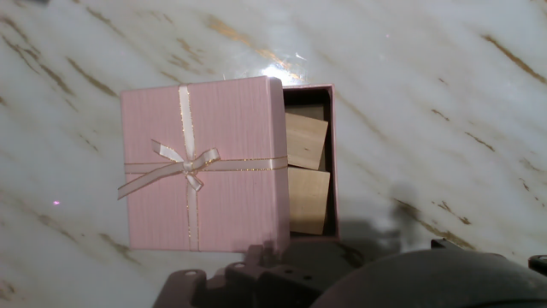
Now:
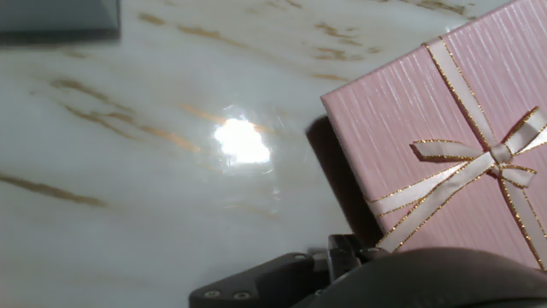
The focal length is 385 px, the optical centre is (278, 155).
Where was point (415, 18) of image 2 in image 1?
[249, 59]
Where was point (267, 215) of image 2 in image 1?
[95, 148]
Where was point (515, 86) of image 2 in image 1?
[214, 131]
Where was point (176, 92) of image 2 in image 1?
[69, 51]
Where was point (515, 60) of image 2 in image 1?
[220, 115]
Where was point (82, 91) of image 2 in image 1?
[15, 30]
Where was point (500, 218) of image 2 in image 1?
[179, 201]
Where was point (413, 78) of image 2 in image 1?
[166, 102]
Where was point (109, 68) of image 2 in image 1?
[36, 20]
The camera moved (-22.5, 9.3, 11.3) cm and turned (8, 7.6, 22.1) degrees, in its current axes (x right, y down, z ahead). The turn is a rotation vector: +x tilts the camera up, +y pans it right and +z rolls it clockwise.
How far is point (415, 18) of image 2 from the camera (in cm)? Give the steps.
In image 1: (249, 59)
Lens distortion: small
Without the rotation = (249, 59) rotated by (-8, -7.6, -22.1) degrees = (175, 139)
Shift in x = 175 - 415 = -240 px
Pixels from centre = 175 - 278 = -103 px
Depth = (focal length × move right - pixels from centre × move ahead) / shift = (385 × (-22.5) - (-103) × 11.3) / (-240) = (-8662.5 - (-1163.9)) / (-240) = -7498.6 / (-240) = 31.2 cm
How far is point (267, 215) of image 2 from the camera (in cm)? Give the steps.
In image 1: (95, 148)
Lens distortion: small
Without the rotation = (95, 148) rotated by (-8, -7.6, -22.1) degrees = (47, 289)
Shift in x = 47 - 267 = -220 px
Pixels from centre = 47 - 278 = -231 px
Depth = (focal length × move right - pixels from centre × move ahead) / shift = (385 × (-22.5) - (-231) × 11.3) / (-220) = (-8662.5 - (-2610.3)) / (-220) = -6052.2 / (-220) = 27.5 cm
